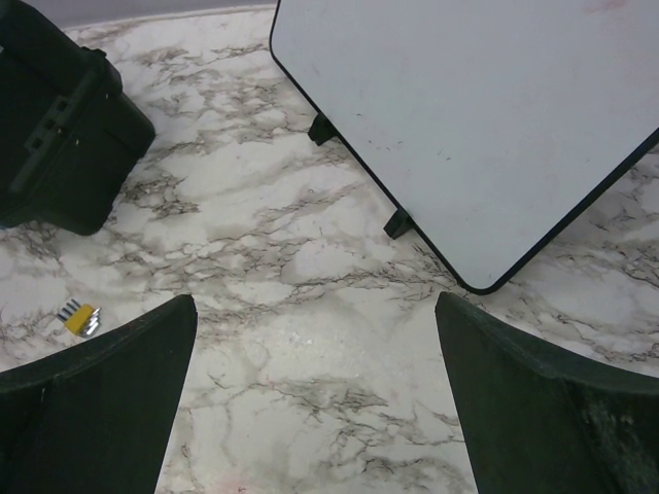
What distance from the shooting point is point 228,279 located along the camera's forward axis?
445 mm

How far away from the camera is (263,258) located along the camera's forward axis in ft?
1.453

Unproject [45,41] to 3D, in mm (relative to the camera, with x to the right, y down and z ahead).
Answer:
(-287, -208, 400)

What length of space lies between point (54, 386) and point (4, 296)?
591 millimetres

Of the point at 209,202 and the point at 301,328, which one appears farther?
the point at 209,202

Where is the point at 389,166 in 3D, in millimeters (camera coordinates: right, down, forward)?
(56, -81, 397)

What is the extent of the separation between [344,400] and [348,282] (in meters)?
0.112

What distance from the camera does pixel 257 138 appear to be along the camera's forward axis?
0.505 metres

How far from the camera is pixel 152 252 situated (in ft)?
1.595

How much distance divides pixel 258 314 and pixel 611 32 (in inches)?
14.22

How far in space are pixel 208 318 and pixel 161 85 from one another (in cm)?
37.1

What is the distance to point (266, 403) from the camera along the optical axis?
1.267ft

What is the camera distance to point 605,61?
0.241 metres

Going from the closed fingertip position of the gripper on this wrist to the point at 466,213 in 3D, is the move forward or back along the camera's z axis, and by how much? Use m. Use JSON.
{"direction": "forward", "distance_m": 0.189}

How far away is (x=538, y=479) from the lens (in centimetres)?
7.9

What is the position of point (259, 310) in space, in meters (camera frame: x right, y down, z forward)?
(-0.075, 0.064, 0.422)

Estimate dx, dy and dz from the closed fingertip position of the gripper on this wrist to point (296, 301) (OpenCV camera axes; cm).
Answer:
(-3.1, 3.3, 26.6)

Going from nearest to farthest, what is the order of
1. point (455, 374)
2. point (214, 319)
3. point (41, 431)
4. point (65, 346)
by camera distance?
point (41, 431), point (455, 374), point (214, 319), point (65, 346)

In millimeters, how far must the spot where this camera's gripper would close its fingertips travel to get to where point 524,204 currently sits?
216

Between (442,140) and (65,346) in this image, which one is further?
(65,346)

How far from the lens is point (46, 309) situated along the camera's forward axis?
0.499 metres

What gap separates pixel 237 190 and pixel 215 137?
9.4 cm

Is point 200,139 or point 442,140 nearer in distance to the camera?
point 442,140

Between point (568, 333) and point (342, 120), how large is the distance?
0.300 meters

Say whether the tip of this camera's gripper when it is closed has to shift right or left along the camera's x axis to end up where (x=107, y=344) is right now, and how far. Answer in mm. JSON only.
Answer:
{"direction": "left", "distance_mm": 49}

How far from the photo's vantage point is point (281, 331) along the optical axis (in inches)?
16.06

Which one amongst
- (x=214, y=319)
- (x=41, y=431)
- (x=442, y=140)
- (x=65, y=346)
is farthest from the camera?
(x=65, y=346)
